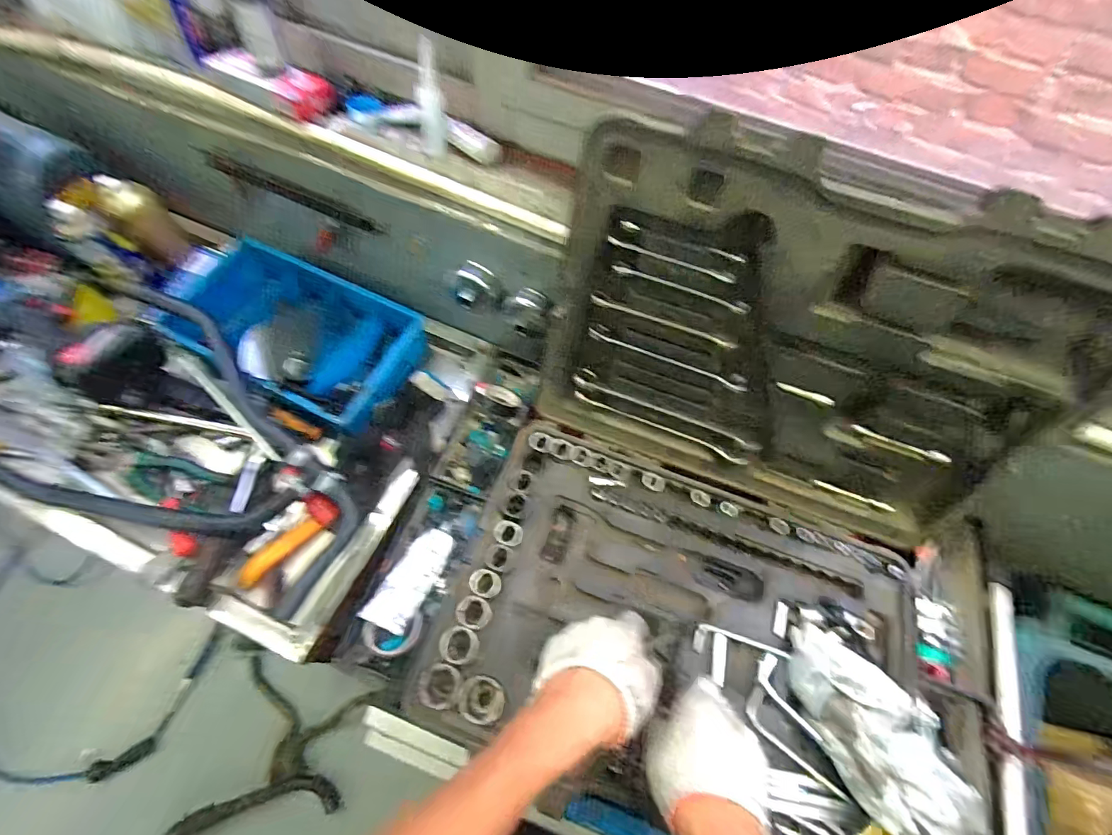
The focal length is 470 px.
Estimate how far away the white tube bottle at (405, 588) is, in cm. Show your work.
Edge pixels: (443, 529), (378, 627)
Physical size across the line of sight ≈ 13.0 cm
Size in the image = √((443 - 378)² + (627 - 529)²) = 118 px
Depth = focal length × physical size / size in the image = 470 × 13.0 / 118 = 51.8 cm
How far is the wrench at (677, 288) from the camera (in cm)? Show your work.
Edge pixels: (602, 288), (752, 301)
Physical size across the line of sight ≈ 15.1 cm
Size in the image = √((752 - 602)² + (301 - 288)²) = 151 px
Depth = focal length × physical size / size in the image = 470 × 15.1 / 151 = 47.0 cm
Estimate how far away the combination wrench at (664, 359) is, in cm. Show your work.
Edge pixels: (580, 352), (751, 363)
Physical size across the line of sight ≈ 19.1 cm
Size in the image = √((751 - 580)² + (363 - 352)²) = 171 px
Depth = focal length × physical size / size in the image = 470 × 19.1 / 171 = 52.5 cm
